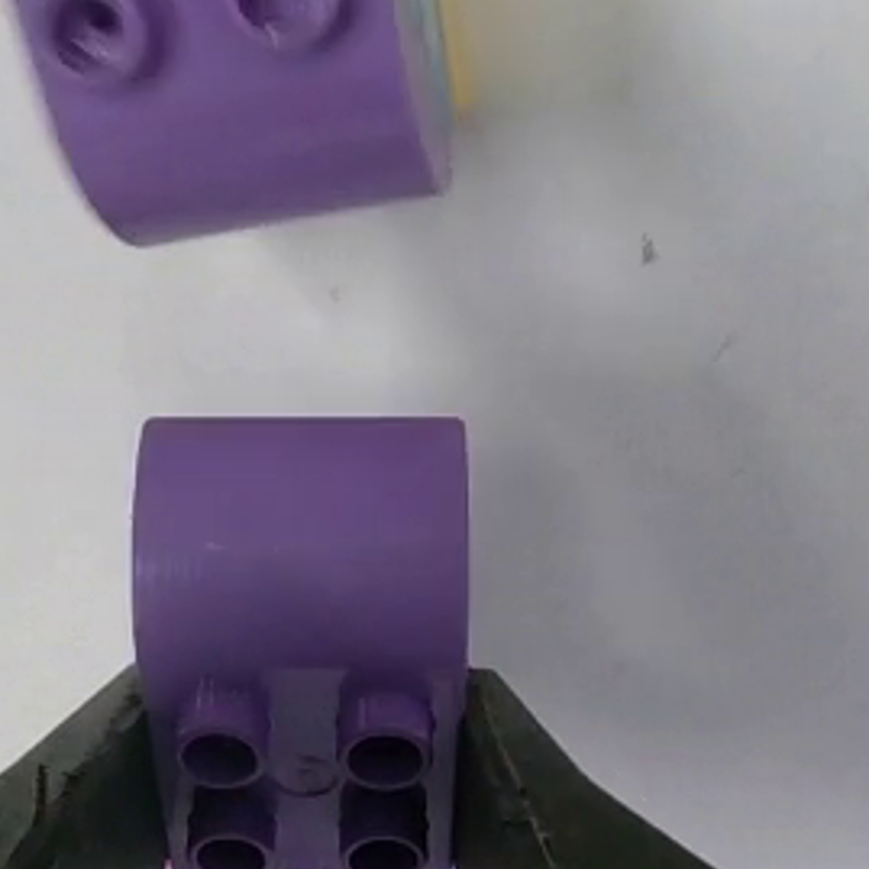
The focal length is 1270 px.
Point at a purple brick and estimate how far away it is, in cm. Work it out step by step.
Position in the image: (298, 541)
Endpoints: (137, 650), (466, 650)
Size in the image = 466 - 137 = 329 px
True size ≈ 3.1 cm
Depth = focal length * true size / size in the image = 1270 * 3.1 / 329 = 12.0 cm
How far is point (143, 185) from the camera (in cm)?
11.3
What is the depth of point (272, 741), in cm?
12.5
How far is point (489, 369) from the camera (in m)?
0.177
